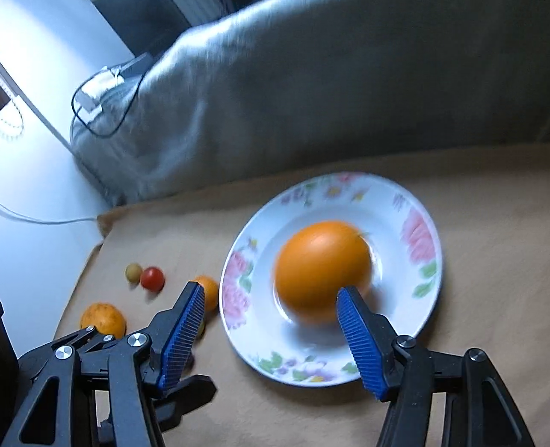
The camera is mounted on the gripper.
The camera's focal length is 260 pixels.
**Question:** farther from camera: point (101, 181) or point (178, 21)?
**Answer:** In terms of distance to the camera, between point (101, 181) and point (178, 21) the larger belongs to point (178, 21).

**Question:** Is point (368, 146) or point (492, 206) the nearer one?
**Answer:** Of point (368, 146) and point (492, 206), the shallower in depth is point (492, 206).

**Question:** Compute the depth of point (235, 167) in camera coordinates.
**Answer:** Looking through the camera, point (235, 167) is about 295 mm away.

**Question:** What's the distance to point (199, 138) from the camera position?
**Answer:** The camera is separated from point (199, 138) by 269 mm.

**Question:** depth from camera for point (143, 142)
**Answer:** The z-distance from the camera to point (143, 142) is 311 mm.

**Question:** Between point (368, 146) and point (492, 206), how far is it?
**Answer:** Straight-line distance, point (492, 206) to point (368, 146): 131 mm.

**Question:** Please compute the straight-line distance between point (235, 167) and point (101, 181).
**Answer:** A straight line from point (235, 167) to point (101, 181) would be 360 mm long.

